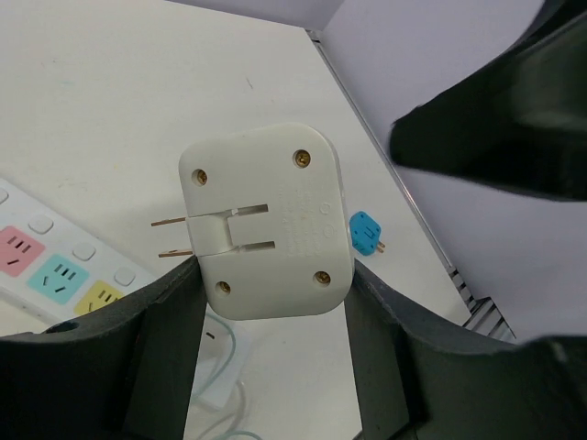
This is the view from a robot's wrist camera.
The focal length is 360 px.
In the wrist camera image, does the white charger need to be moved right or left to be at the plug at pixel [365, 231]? right
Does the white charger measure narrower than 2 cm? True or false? false
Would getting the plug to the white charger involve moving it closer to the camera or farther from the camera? closer
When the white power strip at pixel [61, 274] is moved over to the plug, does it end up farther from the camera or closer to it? farther
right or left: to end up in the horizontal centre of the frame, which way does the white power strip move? right
